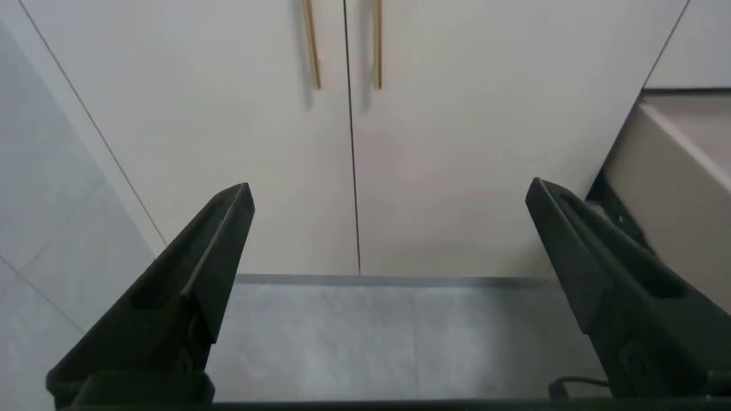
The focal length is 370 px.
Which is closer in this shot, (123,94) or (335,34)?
(335,34)

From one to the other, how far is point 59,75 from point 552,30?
0.66 metres

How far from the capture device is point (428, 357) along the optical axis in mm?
771

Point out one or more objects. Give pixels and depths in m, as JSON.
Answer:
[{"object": "white cabinet doors", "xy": [458, 136], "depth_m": 0.554}]

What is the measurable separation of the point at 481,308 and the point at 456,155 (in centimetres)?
43.0

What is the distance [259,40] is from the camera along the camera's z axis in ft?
1.51

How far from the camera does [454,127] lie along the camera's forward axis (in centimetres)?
54.3

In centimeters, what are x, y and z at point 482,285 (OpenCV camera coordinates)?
(27.8, 18.0, 88.2)

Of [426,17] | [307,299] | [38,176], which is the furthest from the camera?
[307,299]

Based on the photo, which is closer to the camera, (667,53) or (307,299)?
(667,53)

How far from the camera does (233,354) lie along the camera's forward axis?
0.78 m

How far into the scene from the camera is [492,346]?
2.582 ft

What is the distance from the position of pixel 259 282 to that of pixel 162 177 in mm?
369

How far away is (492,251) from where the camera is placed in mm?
738

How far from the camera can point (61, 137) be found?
0.53 metres

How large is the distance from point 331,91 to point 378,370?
55.7 cm

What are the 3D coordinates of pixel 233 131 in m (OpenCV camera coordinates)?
(-0.201, -0.120, 0.553)

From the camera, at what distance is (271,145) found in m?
0.57
